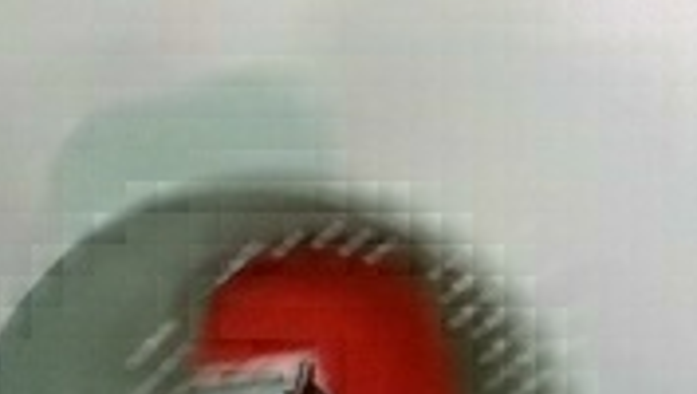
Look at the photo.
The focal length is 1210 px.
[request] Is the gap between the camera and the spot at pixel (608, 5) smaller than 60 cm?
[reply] Yes
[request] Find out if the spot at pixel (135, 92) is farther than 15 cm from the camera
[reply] Yes
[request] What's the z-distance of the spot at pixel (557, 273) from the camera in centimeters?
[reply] 34.4 cm
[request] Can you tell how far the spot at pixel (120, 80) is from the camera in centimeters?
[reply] 32.7 cm
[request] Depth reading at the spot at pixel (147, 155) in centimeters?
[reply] 32.8 cm
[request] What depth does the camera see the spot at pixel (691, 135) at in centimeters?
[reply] 34.9 cm
